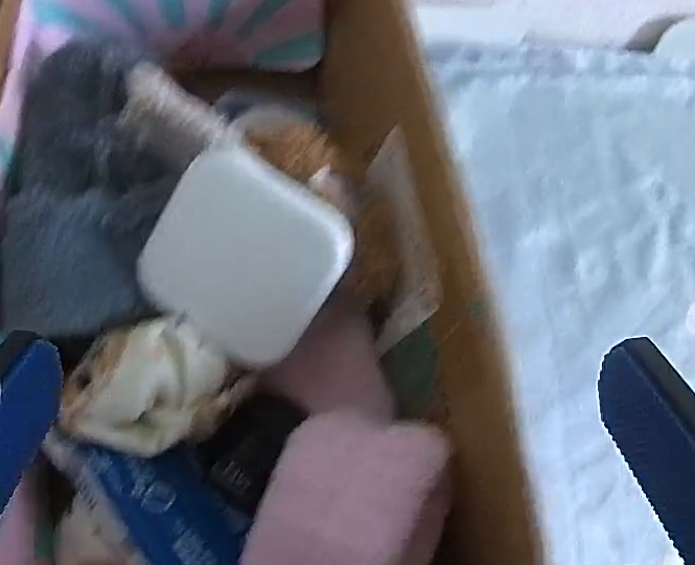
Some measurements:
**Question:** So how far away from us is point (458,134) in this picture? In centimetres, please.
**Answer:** 38 centimetres

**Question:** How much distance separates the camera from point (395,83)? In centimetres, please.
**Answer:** 26 centimetres

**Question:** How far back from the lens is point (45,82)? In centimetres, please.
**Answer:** 26 centimetres

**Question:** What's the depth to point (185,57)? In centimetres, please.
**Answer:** 35 centimetres

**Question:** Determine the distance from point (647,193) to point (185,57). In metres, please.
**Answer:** 0.30 metres

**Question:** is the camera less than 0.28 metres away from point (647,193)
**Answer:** nope

